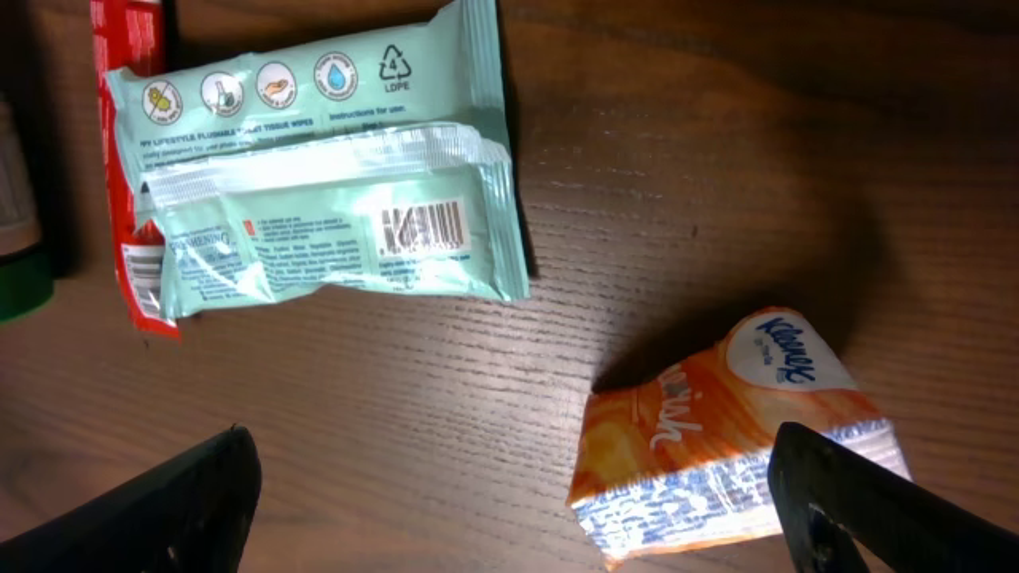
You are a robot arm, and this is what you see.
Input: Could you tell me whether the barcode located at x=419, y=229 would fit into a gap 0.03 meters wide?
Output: Yes
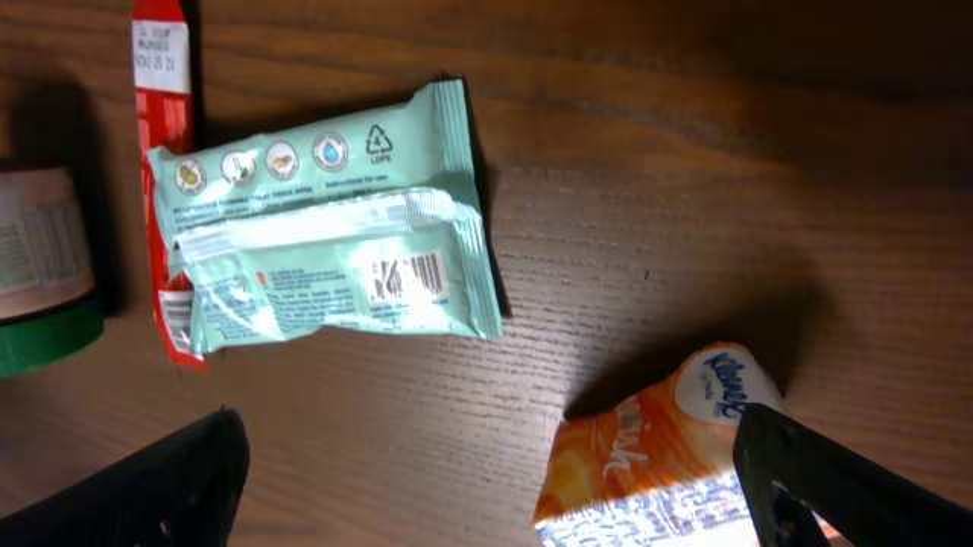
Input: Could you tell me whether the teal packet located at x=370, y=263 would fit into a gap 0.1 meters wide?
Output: Yes
